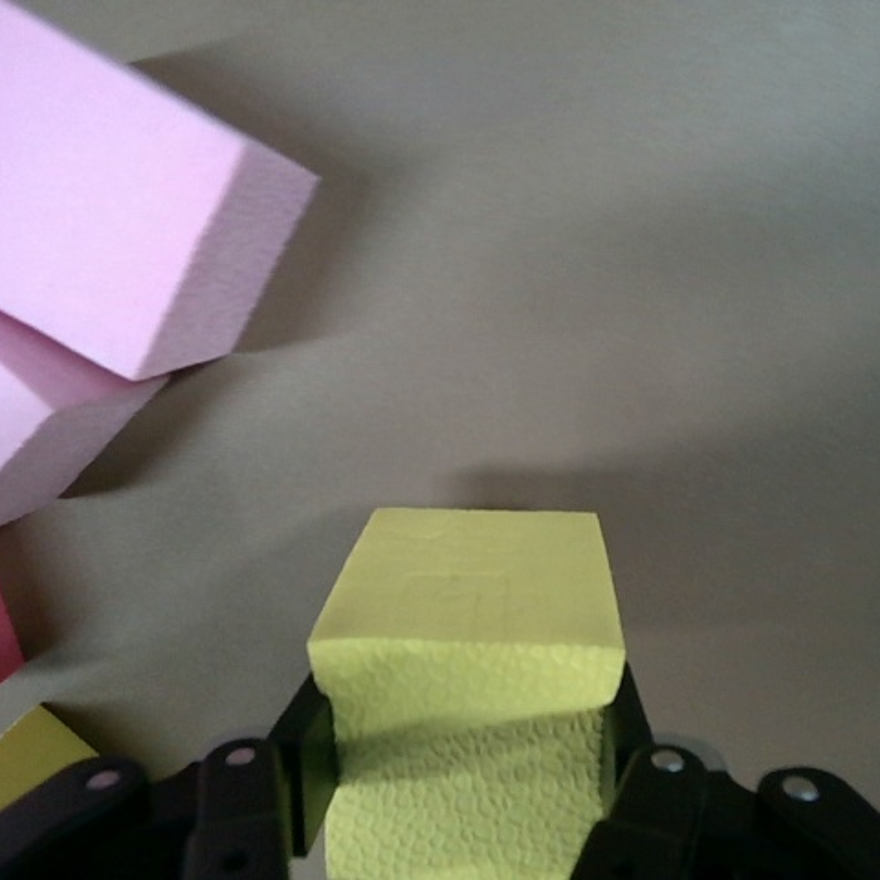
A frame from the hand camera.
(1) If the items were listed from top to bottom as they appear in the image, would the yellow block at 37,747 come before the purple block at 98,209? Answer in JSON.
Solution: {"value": "no"}
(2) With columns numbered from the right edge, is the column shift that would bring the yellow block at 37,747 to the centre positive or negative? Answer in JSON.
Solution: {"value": "negative"}
